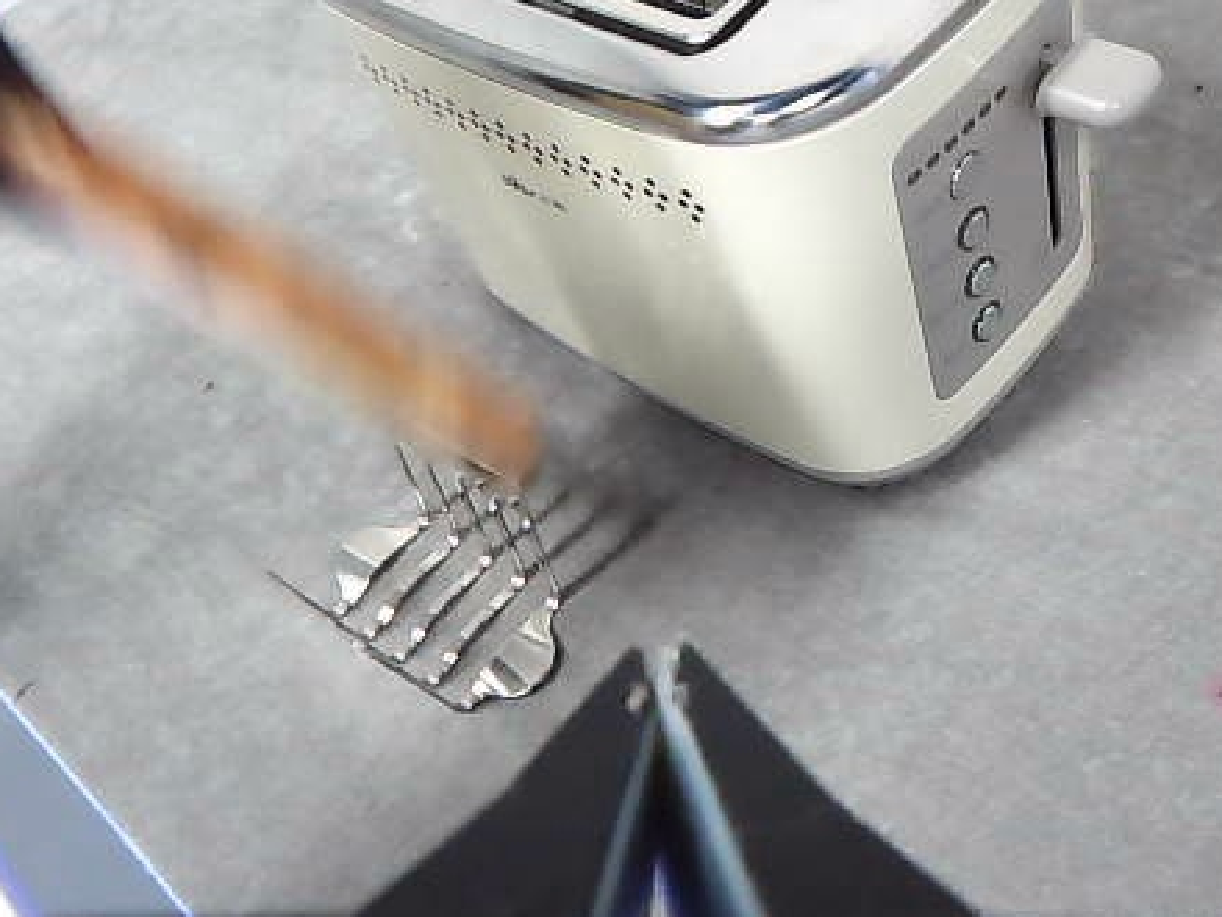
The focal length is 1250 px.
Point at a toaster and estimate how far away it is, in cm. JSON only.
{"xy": [726, 109], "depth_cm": 31.9}
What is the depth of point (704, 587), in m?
0.446
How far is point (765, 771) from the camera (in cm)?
10.0
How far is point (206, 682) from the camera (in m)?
0.485
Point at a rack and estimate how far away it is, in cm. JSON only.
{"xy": [456, 582], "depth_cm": 48.0}
